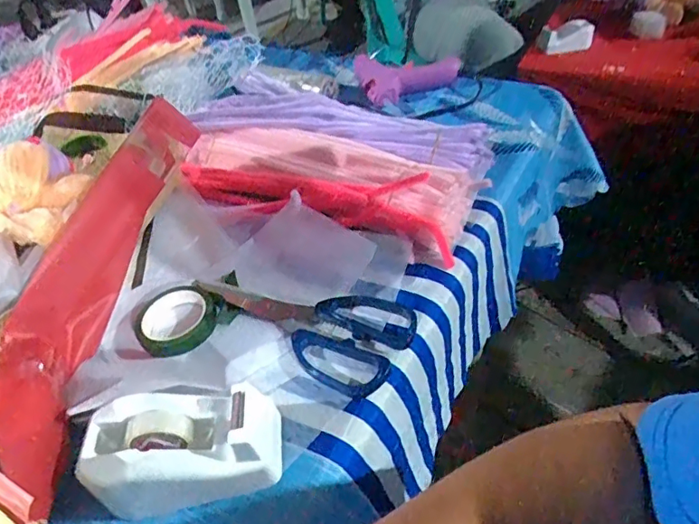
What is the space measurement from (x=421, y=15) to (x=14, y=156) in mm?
1539

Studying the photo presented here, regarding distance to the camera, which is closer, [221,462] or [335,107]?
[221,462]

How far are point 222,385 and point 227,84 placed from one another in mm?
373

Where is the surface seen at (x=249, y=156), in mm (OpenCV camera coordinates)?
(-93, -98, 500)

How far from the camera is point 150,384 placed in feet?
1.199

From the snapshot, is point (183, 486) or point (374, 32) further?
point (374, 32)

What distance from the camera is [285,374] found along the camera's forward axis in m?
0.356

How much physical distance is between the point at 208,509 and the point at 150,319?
0.173m

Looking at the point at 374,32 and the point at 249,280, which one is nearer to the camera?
the point at 249,280

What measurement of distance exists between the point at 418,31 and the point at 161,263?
154.8 cm

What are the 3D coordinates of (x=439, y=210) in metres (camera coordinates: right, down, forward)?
(0.068, -0.040, 0.411)

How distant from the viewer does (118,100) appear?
0.615 meters

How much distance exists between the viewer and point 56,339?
0.340 m

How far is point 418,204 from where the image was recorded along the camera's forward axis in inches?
16.25

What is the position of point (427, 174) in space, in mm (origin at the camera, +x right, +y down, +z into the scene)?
(60, -68, 417)

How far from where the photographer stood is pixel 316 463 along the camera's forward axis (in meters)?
0.306

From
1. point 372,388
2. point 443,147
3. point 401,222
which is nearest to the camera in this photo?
point 372,388

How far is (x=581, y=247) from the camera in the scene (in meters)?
0.814

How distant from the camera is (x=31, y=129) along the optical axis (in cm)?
54.8

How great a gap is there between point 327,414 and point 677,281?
986mm

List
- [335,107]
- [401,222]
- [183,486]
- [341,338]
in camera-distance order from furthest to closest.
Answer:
[335,107]
[401,222]
[341,338]
[183,486]

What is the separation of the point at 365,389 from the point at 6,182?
0.292 m

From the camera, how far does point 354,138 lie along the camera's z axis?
484mm
